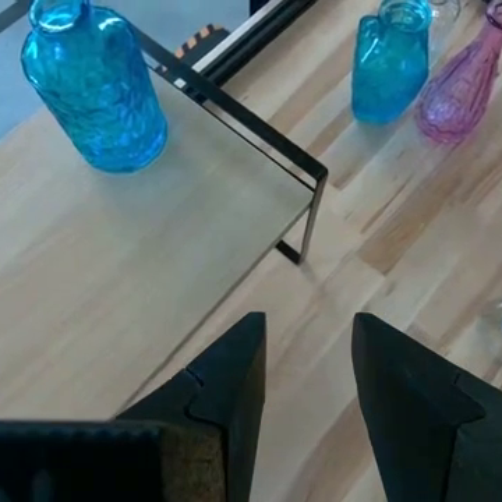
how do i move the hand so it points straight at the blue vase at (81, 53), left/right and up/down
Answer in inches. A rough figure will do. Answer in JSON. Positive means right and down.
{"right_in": -4, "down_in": -3}

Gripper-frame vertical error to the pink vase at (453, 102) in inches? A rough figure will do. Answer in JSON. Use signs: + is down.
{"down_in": -2}

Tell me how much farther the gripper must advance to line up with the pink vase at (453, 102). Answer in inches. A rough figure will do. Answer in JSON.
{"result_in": 15}

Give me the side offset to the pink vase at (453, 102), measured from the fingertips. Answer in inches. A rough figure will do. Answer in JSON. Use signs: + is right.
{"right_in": 7}

